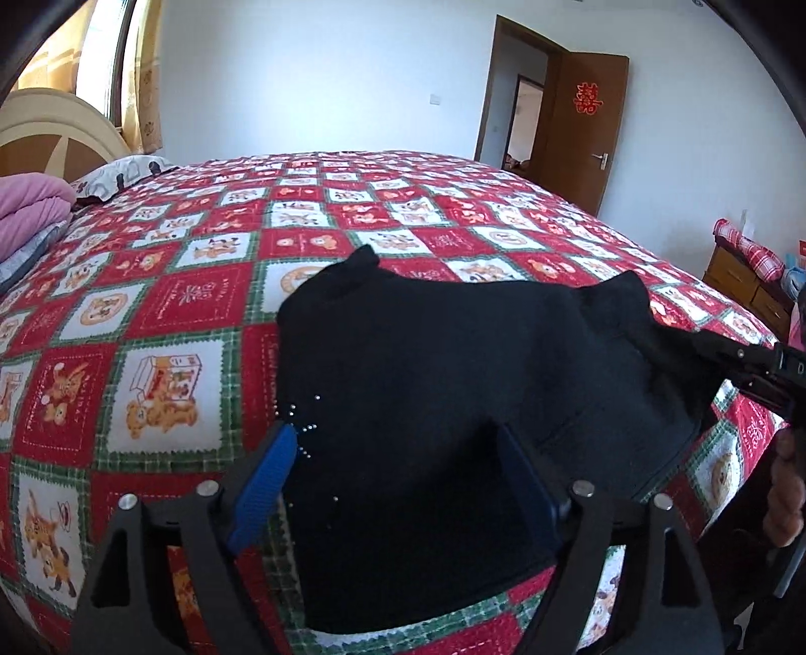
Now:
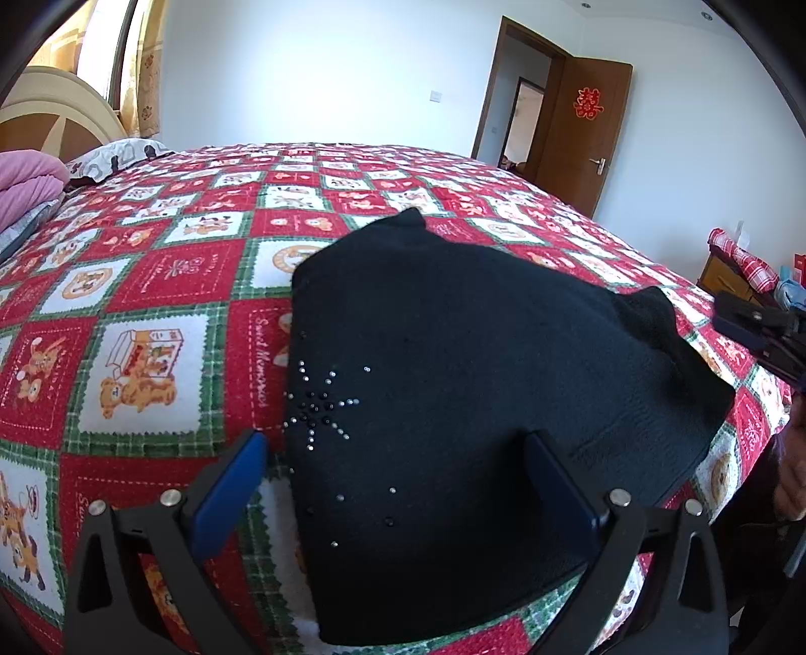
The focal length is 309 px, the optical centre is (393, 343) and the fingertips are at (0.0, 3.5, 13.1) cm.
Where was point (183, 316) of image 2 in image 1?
[200, 341]
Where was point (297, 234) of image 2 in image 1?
[303, 254]
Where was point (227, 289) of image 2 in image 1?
[239, 314]
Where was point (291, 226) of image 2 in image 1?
[297, 246]
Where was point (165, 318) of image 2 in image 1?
[183, 344]
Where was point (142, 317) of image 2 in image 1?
[160, 343]
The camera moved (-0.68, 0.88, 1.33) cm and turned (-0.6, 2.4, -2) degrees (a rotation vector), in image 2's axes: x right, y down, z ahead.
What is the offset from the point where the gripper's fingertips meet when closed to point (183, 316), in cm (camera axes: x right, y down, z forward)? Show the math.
Match in image 1: (200, 341)
Lens distortion: too large to triangulate
Depth ≈ 14.9 cm
Right of the camera ≈ -12.2 cm
Down from the camera ≈ -1.6 cm
From the fingertips = (right, down, depth) − fingertips = (-12.2, -1.6, 14.9) − (0.0, 3.5, 13.1) = (-12.2, -5.1, 1.8) cm
Is that point where the fingertips would close? no
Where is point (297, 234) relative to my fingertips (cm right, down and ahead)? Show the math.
Match in image 1: (303, 254)
Lens distortion: too large to triangulate
Depth ≈ 25.4 cm
Right of the camera ≈ -8.6 cm
Down from the camera ≈ -9.8 cm
From the fingertips = (right, down, depth) − fingertips = (-8.6, -9.8, 25.4) − (0.0, 3.5, 13.1) = (-8.6, -13.3, 12.3) cm
Is that point where the fingertips would close? no
